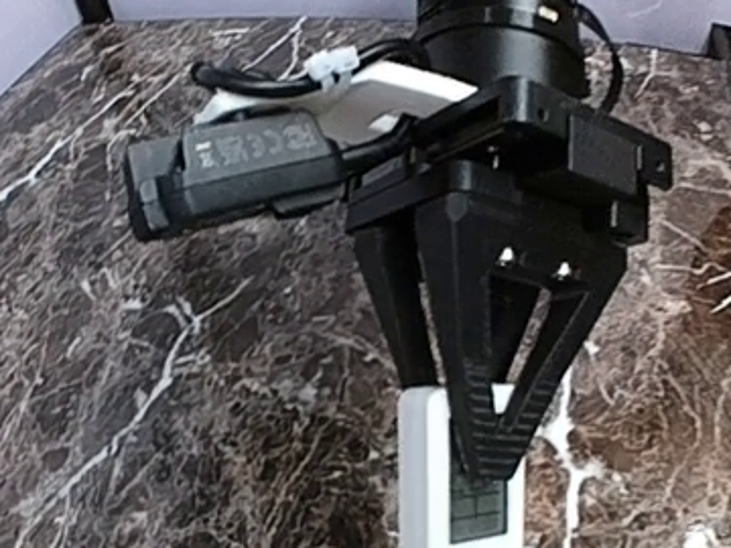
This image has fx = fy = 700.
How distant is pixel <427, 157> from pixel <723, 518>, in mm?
237 mm.

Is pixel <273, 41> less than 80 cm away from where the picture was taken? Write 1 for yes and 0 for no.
1

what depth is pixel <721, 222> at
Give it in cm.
42.9 cm.

